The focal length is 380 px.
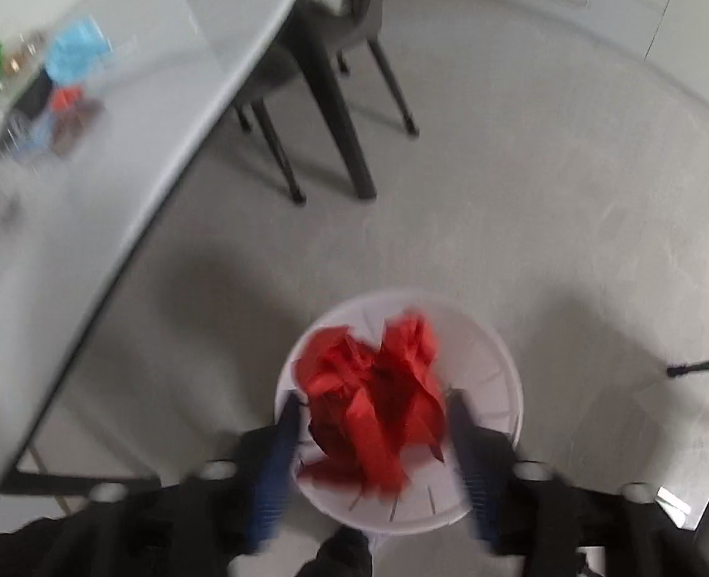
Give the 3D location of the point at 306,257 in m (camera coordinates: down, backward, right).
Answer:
(-0.083, -1.013, -0.130)

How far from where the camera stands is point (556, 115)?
1.065 metres

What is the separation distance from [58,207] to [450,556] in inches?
37.37

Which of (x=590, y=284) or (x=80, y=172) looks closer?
(x=80, y=172)

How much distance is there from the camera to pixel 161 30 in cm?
30.6

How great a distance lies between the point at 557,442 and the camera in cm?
74.6

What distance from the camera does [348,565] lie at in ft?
1.772

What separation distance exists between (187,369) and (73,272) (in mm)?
840

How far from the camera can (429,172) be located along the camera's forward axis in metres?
1.048

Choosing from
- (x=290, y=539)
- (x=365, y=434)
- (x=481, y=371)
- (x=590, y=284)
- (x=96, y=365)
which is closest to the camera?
(x=365, y=434)

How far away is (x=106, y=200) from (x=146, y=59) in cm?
18.4

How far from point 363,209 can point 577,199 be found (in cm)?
63.7

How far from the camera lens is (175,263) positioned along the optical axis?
1086 mm

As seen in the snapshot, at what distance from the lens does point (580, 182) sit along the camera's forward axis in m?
0.968

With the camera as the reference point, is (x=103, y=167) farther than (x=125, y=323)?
No

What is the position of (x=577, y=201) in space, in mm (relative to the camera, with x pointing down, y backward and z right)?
(-265, -949, 651)

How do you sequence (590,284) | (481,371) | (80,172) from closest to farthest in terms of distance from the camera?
(80,172)
(481,371)
(590,284)

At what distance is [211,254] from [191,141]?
908 millimetres

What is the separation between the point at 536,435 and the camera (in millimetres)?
762

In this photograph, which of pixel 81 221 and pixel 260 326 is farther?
pixel 260 326

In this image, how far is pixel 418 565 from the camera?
2.293 feet

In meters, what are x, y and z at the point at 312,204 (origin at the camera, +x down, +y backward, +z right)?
(-0.242, -1.068, -0.122)

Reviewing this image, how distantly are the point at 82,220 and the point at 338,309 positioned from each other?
10.14 inches
